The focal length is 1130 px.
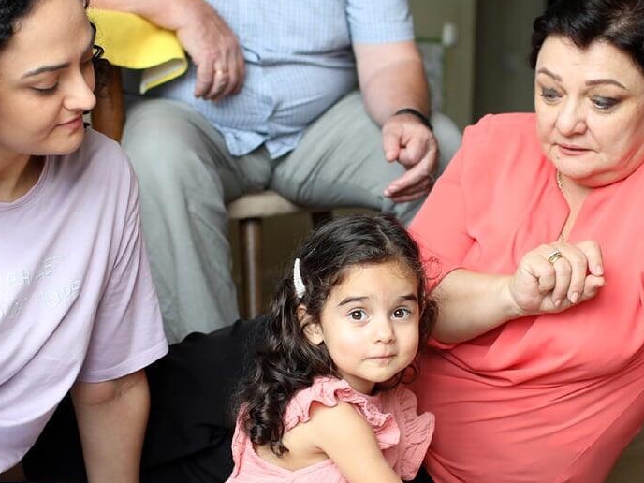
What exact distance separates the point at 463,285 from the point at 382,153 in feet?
2.61

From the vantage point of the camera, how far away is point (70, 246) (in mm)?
1616

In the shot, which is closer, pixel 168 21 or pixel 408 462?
pixel 408 462

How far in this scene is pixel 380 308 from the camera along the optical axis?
5.06 ft

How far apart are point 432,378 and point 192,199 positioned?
0.71m

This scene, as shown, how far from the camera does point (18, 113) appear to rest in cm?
145

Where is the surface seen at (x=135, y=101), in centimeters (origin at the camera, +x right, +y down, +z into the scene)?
(-40, -30, 244)

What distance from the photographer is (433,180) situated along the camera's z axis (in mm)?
2287

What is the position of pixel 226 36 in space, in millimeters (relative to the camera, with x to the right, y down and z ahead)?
(-199, -427, 2343)

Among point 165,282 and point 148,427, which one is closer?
point 148,427

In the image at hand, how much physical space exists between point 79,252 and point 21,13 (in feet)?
1.20

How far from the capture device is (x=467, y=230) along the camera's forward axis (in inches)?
69.4

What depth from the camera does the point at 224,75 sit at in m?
2.33

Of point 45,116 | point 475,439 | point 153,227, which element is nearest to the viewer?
point 45,116

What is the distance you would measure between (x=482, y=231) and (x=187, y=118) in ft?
2.74

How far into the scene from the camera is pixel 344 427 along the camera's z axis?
59.7 inches

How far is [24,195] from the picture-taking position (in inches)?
62.0

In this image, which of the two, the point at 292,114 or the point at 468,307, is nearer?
the point at 468,307

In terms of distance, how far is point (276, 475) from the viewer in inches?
62.1

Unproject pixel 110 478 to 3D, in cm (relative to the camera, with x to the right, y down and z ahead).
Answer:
(-34, 38, 182)

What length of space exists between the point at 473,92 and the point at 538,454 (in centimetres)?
365

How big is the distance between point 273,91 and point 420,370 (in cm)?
86

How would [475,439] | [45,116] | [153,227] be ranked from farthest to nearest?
[153,227] > [475,439] > [45,116]
